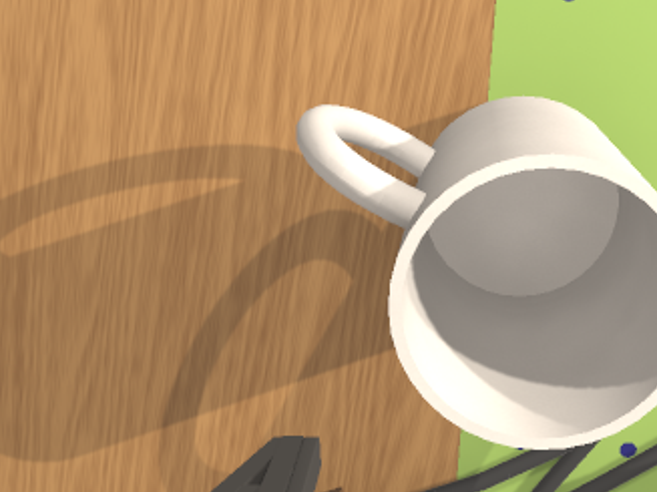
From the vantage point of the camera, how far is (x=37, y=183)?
1.035 ft

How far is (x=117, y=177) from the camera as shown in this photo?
0.31 meters

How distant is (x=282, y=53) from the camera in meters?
0.29

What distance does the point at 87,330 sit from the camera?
0.33 metres

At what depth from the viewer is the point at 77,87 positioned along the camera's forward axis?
0.30 meters

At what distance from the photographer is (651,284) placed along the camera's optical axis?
8.81 inches

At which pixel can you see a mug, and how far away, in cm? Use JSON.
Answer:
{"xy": [523, 268], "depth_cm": 29.2}

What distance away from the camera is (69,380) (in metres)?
0.34

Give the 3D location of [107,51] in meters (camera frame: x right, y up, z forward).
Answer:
(-0.071, 0.063, 0.298)

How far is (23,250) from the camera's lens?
1.061 feet

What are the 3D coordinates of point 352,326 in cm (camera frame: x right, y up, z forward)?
(0.9, -2.9, 31.3)
